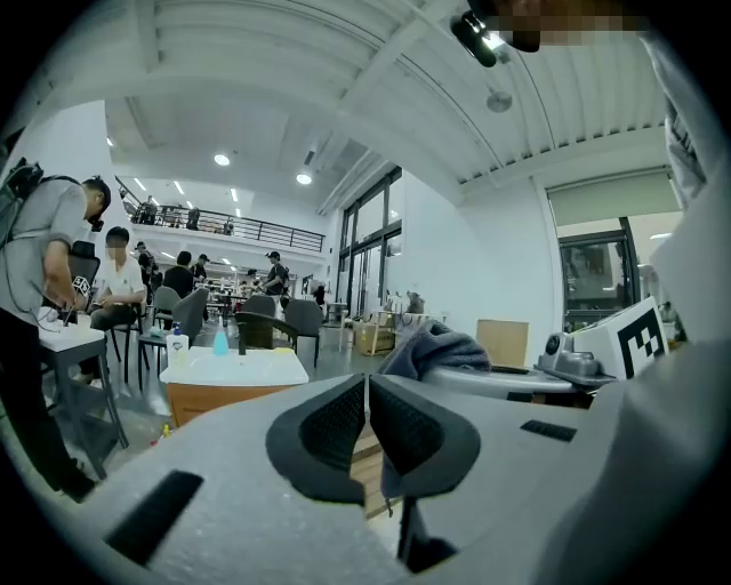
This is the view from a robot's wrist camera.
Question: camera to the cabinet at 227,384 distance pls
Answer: 0.50 metres

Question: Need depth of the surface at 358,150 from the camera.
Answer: 4.18 metres

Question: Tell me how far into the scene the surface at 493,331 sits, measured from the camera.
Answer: 1.71 metres

